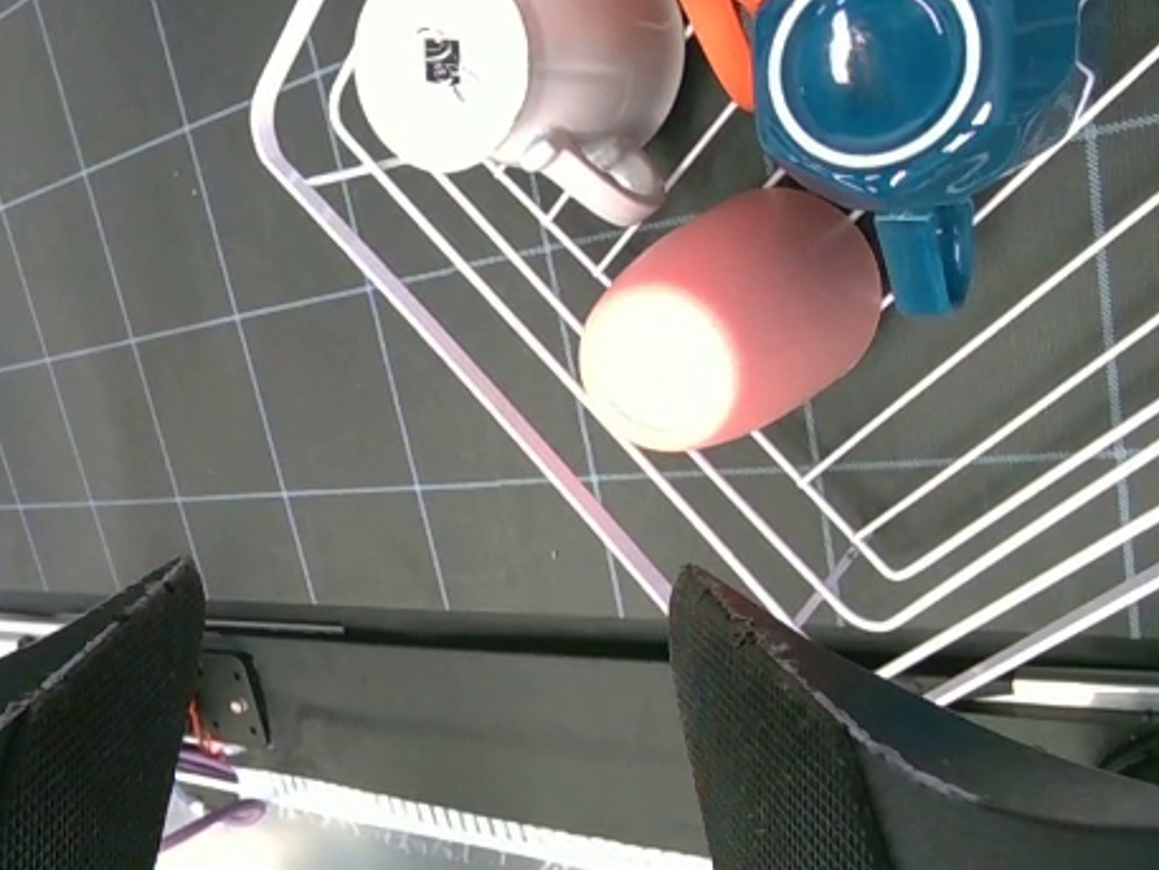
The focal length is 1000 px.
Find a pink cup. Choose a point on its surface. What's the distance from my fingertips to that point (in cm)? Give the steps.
Where the fingertips would meet: at (433, 568), depth ≈ 14.9 cm
Pink cup: at (744, 310), depth ≈ 28.2 cm
Ahead = object depth - fingertip depth = 28.2 - 14.9 = 13.3 cm
Right of the fingertips ≈ 8.6 cm
Down from the fingertips ≈ -5.7 cm
Distance = sqrt(ahead^2 + right^2 + down^2) = sqrt(13.3^2 + 8.6^2 + (-5.7)^2) = 16.8 cm
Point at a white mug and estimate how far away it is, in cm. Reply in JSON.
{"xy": [536, 57], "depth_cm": 30.6}
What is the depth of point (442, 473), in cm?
52.3
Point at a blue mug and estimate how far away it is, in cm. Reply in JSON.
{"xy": [924, 54], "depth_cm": 22.2}
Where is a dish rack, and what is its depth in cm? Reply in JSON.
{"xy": [947, 577], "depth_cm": 38.6}
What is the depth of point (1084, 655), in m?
0.37
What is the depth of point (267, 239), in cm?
54.6
